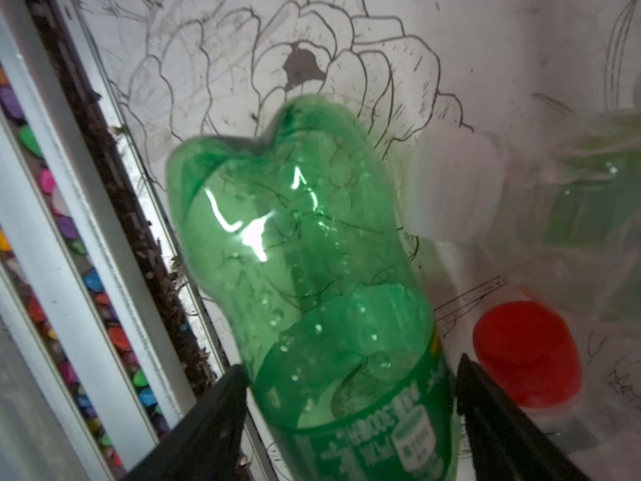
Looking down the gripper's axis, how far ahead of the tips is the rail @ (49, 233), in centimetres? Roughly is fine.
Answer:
I'd say 4 cm.
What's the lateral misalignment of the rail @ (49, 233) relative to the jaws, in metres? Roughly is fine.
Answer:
That's 0.13 m left.
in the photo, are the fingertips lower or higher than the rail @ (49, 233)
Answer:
The fingertips are lower in the photo.
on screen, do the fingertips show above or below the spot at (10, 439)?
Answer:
In the shot, the fingertips are above the spot at (10, 439).
